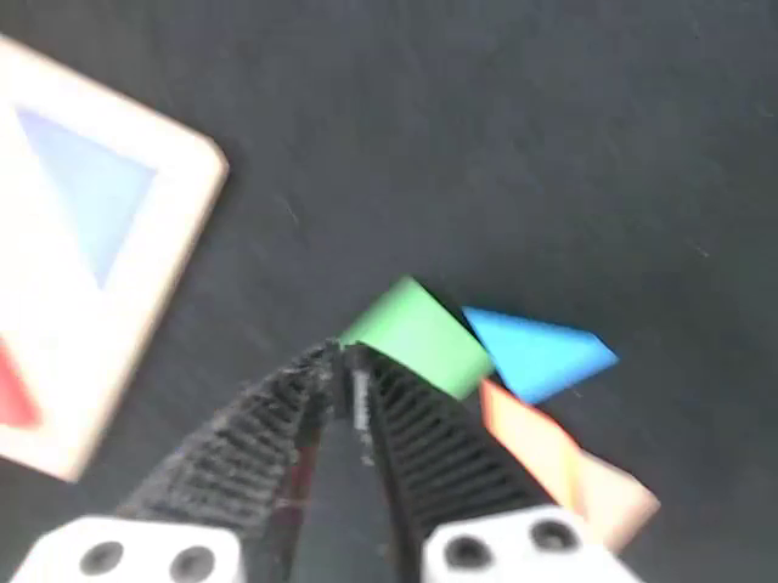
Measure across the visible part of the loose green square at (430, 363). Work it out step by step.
Actual size: about 4.6 cm
Opposite edges: (373, 306), (464, 397)
Size in the image = sqrt((464 - 373)^2 + (397 - 306)^2) = 129 px
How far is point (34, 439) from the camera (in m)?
0.179
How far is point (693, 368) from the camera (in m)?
0.207
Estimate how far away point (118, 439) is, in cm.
18.7
